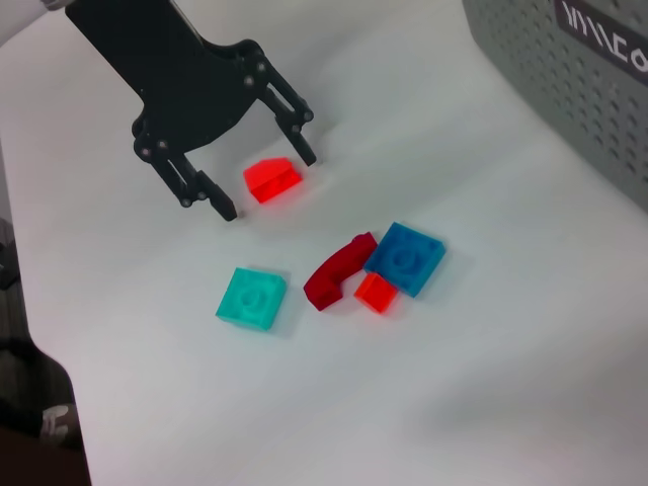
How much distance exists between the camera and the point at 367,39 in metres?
0.435

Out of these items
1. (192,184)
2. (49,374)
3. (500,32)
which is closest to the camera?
(500,32)

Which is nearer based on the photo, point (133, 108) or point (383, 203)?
point (383, 203)

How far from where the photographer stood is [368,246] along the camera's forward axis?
0.334 meters

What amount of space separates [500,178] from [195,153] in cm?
22.5

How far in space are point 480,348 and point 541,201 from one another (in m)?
0.085

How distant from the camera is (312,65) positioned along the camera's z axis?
446 mm

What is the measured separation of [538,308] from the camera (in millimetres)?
295

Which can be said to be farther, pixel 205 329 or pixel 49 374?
pixel 49 374

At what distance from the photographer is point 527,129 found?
34.5cm

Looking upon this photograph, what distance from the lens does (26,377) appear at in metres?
1.489

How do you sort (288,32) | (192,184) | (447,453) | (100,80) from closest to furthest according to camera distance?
(447,453) < (192,184) < (288,32) < (100,80)

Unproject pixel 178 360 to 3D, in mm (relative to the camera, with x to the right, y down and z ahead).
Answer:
(-90, 68, 366)

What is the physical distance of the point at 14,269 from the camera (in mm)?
1533

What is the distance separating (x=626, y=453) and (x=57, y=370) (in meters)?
1.441

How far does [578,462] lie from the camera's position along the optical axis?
0.844 ft

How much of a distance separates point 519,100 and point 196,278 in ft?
0.734

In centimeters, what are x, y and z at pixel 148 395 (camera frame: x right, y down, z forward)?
(-10.7, 8.8, 36.2)

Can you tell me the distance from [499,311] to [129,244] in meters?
0.262

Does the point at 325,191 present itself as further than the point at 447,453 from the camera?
Yes

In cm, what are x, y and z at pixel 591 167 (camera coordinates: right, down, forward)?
(13.4, -4.0, 31.8)

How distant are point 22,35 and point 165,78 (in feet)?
1.440

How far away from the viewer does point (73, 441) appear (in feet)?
4.348
